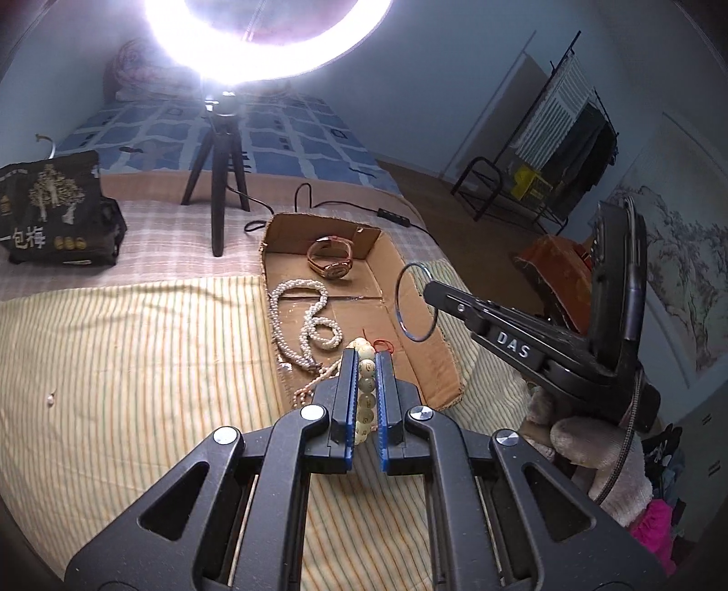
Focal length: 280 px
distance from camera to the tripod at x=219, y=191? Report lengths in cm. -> 29.9
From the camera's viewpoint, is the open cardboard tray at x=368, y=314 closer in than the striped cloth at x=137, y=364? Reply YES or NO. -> NO
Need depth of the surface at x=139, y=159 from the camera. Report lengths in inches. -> 15.2
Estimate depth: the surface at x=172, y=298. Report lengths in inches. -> 10.0
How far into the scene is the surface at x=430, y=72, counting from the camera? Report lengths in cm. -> 136.0
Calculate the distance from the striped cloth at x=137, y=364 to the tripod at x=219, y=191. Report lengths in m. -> 0.221
